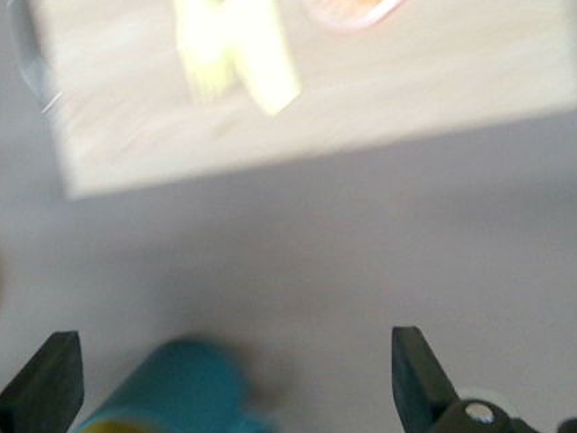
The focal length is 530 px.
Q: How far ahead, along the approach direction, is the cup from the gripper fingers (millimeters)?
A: Roughly 108 millimetres.
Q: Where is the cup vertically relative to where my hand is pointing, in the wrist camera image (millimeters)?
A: 101 millimetres down.
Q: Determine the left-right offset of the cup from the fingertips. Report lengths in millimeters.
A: 43 millimetres to the left.
